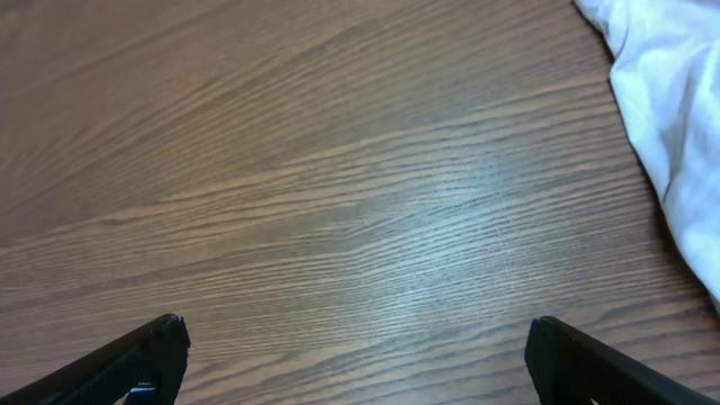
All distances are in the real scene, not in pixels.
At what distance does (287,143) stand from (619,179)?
0.266 meters

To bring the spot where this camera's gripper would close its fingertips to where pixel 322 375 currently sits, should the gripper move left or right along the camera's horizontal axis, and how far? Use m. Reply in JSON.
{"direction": "left", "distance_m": 0.027}

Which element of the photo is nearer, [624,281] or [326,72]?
[624,281]

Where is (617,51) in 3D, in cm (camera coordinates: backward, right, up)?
(-26.2, 18.9, 10.9)

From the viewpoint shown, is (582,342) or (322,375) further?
(322,375)

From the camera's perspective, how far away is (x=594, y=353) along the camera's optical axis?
0.230ft

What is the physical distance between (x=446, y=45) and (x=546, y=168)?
0.444 ft

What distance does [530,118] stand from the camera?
10.97 inches

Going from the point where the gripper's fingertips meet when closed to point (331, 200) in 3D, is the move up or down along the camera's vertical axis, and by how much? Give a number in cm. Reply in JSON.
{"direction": "up", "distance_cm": 3.5}

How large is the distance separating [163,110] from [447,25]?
309 millimetres

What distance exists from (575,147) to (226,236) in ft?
0.977

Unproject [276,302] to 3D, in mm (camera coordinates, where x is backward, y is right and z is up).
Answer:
(-308, -68, -85)

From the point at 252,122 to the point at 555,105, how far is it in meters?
0.267

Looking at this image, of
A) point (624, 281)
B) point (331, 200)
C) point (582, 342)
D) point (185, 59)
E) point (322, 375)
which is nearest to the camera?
point (582, 342)

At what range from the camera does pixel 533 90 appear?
28.3 cm

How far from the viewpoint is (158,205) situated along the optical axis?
1.219 feet

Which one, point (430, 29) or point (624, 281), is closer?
point (624, 281)

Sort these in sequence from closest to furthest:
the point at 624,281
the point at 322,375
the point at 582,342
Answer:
the point at 582,342, the point at 624,281, the point at 322,375

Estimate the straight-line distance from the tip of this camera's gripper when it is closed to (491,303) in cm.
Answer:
19.2

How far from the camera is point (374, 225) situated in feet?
0.974

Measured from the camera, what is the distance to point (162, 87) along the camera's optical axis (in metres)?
0.410

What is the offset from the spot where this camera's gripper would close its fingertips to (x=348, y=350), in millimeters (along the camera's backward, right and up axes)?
(-186, -6, -80)

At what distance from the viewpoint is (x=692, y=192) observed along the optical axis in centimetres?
20.2

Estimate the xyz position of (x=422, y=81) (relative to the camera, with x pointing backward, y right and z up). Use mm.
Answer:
(-313, 56, 103)

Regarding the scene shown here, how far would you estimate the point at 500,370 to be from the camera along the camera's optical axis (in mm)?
246

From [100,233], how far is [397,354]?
1.100 ft

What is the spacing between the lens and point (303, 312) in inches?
11.75
